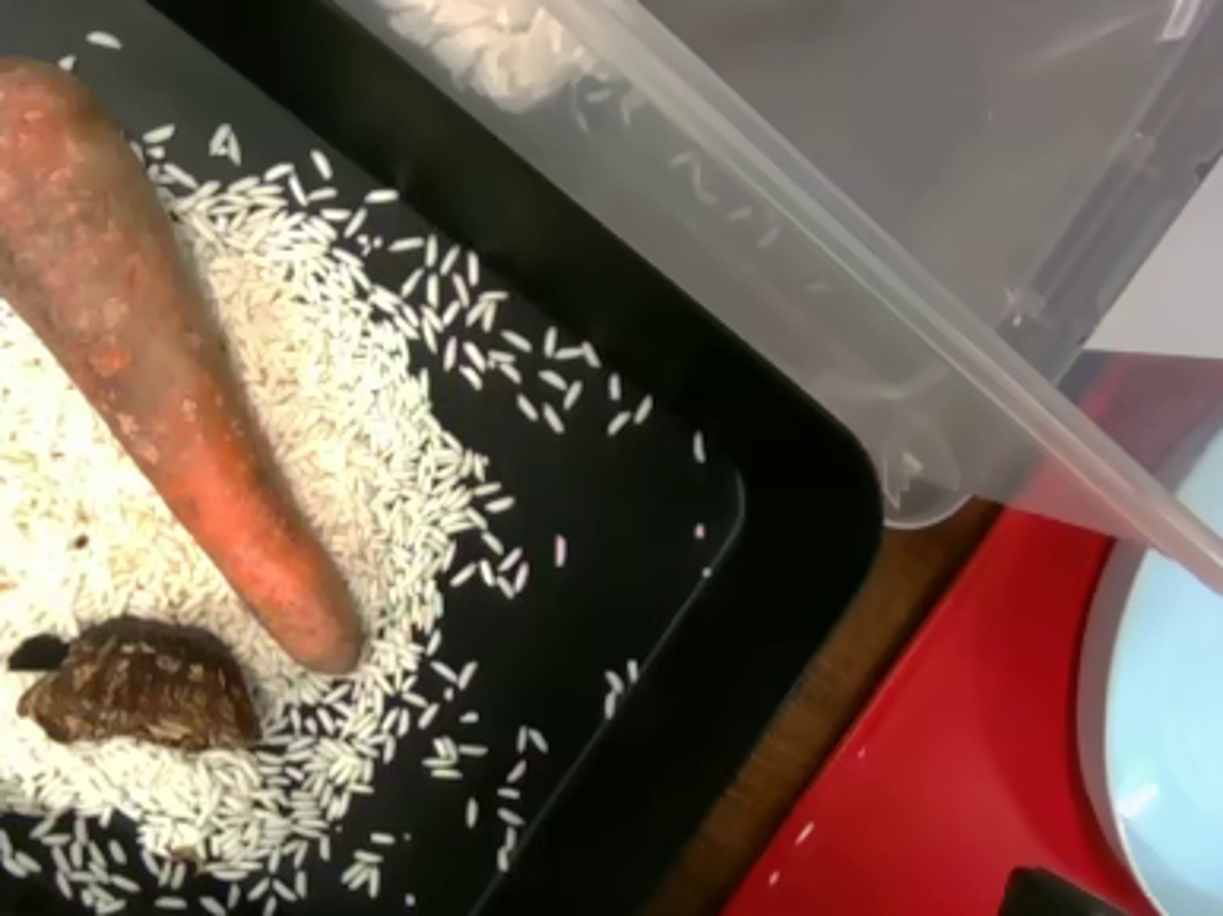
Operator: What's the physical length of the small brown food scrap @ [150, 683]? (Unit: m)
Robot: 0.037
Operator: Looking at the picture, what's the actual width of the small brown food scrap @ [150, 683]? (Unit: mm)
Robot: 23
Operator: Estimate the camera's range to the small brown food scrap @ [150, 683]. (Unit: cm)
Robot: 19.7
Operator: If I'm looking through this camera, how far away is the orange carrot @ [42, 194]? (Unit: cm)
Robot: 16.5
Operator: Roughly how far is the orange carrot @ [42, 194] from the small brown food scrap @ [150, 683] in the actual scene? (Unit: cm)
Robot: 8.9
